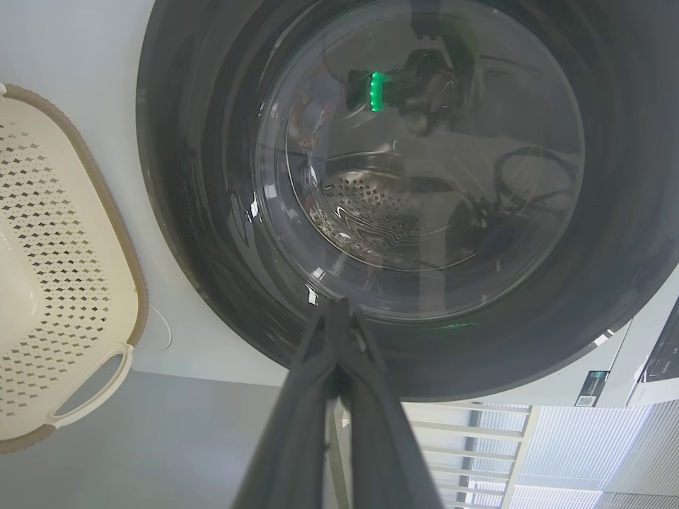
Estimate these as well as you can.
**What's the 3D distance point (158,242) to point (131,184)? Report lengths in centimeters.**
7.0

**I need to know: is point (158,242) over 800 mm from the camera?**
No

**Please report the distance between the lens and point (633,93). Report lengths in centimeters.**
23.3

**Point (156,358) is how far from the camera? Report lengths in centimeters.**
51.6

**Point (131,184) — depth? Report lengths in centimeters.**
36.9

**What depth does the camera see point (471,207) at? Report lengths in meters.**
0.316

